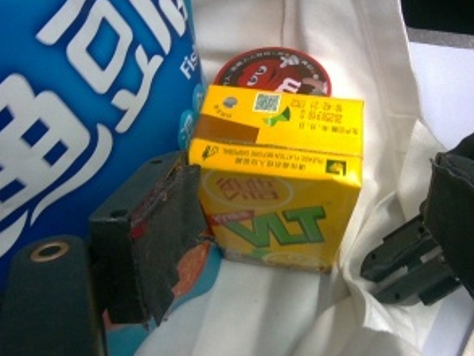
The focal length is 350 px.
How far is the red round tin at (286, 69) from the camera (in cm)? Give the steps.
Physical span ≈ 5.7 cm
Opposite edges: (225, 63), (327, 74)
Span in pixels = sqrt((327 - 225)^2 + (74 - 63)^2) = 103 px
Distance = focal length * physical span / span in pixels = 350 * 5.7 / 103 = 19.4 cm
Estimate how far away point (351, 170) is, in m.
0.121
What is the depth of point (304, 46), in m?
0.215
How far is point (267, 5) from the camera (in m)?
0.221
